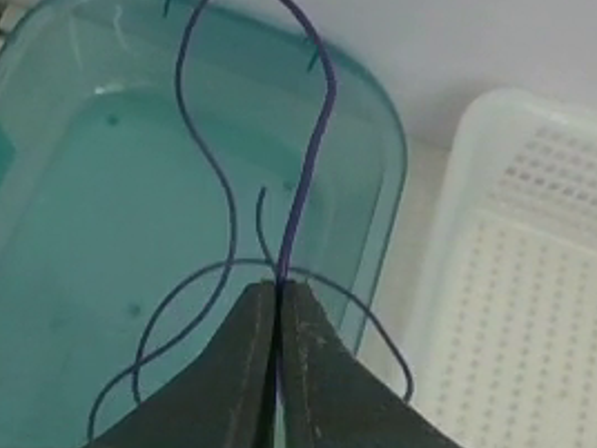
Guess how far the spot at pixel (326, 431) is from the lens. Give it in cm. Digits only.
8.3
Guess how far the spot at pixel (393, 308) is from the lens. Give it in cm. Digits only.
53.2
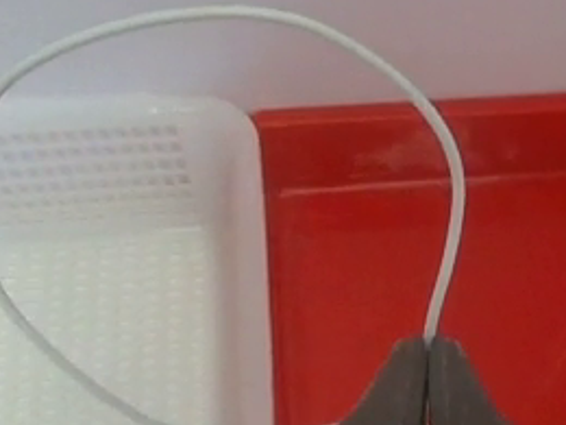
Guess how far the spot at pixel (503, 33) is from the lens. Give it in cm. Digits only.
52.8
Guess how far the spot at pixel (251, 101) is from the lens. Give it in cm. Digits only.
57.6
